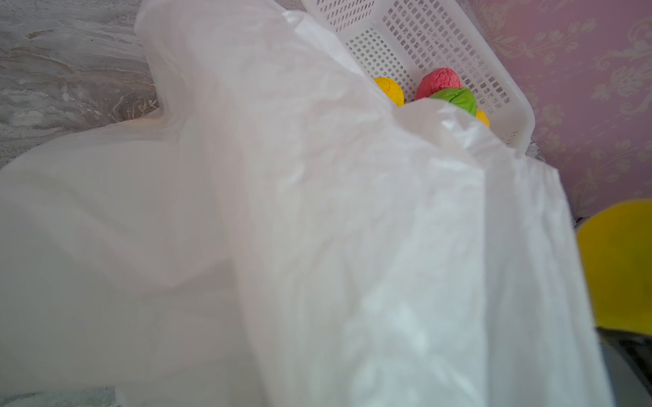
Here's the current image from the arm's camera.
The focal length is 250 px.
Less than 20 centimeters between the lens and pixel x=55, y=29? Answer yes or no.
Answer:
No.
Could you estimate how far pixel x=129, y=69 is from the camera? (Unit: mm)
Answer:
About 276 millimeters.
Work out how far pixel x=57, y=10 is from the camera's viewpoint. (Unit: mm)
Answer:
About 259 millimeters.
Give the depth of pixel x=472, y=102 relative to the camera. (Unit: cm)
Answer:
About 36.2 centimeters.
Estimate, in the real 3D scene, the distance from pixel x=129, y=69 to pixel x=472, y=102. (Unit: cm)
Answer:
About 44.8 centimeters.
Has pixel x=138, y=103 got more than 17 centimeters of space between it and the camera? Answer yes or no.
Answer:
Yes.
